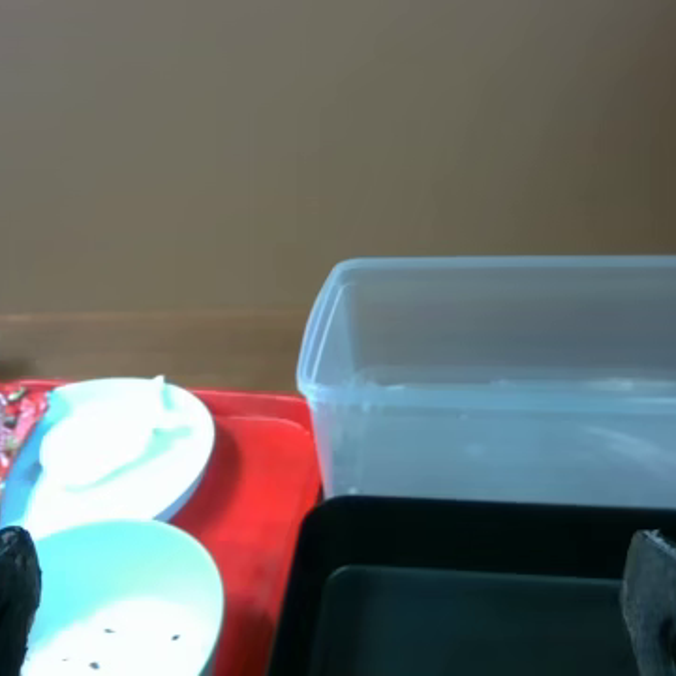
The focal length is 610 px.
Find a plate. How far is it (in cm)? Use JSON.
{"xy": [145, 491], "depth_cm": 37.0}
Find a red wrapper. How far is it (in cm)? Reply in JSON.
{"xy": [8, 406], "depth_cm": 43.4}
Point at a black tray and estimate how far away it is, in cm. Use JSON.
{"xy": [442, 588], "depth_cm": 30.2}
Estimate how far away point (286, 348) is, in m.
0.549
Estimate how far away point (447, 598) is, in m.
0.298
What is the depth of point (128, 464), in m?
0.396
